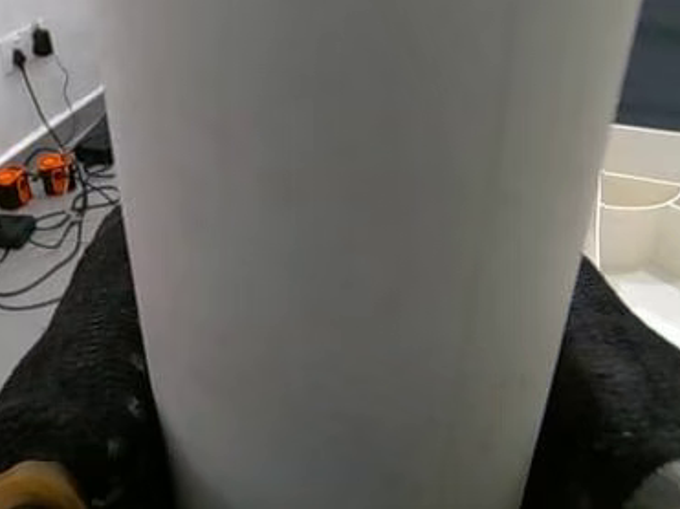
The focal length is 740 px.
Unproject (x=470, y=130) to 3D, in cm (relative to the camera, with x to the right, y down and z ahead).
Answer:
(0.9, -0.9, 5.3)

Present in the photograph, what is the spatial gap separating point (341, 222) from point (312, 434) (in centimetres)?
1.6

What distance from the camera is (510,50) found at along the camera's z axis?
0.05 meters

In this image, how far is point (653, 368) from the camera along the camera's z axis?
6.7 centimetres

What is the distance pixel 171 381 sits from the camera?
2.29 inches

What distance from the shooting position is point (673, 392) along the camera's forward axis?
0.215 feet

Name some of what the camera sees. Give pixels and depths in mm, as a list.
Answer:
- leg (363, 123): 52 mm

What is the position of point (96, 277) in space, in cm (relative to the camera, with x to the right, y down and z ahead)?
(-2.4, 0.2, 7.1)

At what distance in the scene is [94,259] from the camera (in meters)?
0.07

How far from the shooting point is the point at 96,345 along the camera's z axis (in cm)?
6.3

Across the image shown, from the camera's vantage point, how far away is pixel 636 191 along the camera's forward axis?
0.37m

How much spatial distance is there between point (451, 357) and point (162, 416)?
2.4 cm

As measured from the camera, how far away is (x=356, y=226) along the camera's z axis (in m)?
0.06

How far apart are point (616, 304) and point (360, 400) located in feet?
0.11
